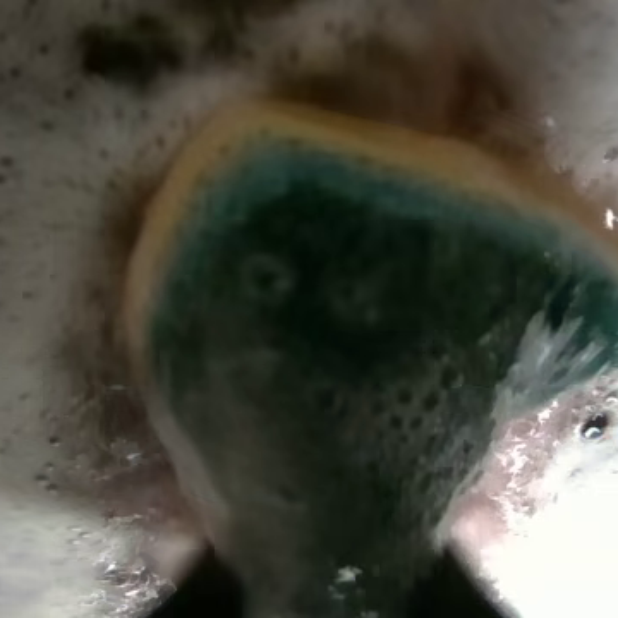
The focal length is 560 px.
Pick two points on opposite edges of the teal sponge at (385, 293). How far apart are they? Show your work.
Actual size ≈ 5.8 cm
Opposite edges: (178, 480), (524, 170)
Size in the image = √((524 - 178)² + (480 - 170)²) = 465 px
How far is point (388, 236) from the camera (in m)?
0.06
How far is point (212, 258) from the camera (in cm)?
6.1
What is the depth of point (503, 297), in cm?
6.6
